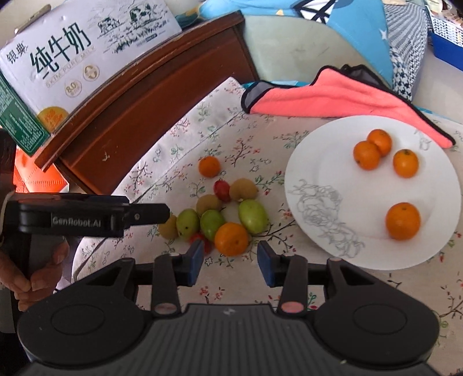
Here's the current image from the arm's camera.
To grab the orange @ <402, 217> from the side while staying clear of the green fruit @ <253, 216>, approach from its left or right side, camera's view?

right

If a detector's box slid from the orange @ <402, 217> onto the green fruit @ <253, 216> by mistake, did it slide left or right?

left

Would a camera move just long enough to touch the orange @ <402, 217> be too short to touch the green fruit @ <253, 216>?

yes

